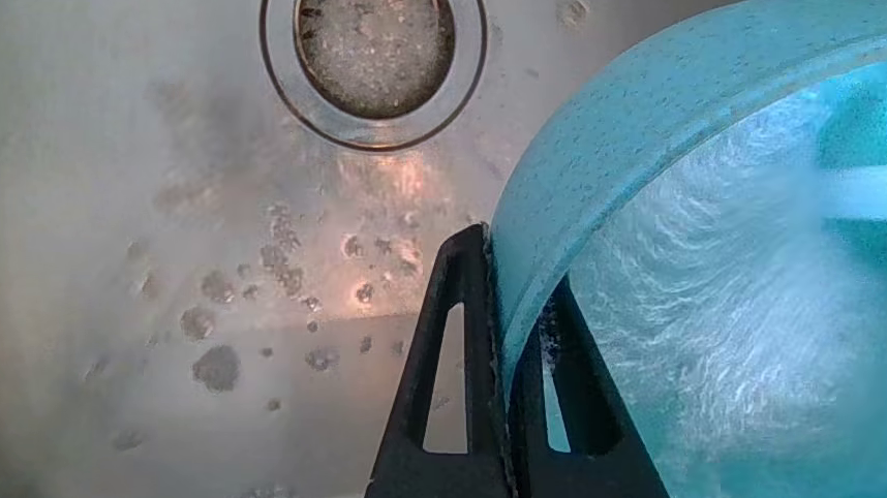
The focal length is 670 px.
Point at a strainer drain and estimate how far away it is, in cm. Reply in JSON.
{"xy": [374, 33], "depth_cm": 34.3}
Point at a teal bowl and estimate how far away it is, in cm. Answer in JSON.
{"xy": [843, 356], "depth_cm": 14.9}
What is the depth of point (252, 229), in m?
0.350
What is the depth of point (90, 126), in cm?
31.6
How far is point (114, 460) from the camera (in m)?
0.355
